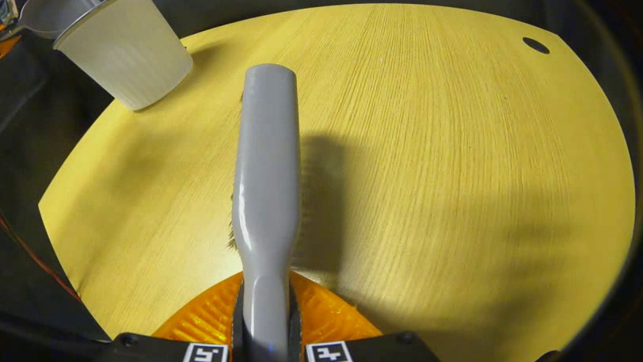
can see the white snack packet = No.
grey broom (x, y) = column 266, row 160
the yellow table at column 432, row 160 z distance from camera (centimetres) = 16.6
pixel of the bin = column 127, row 53
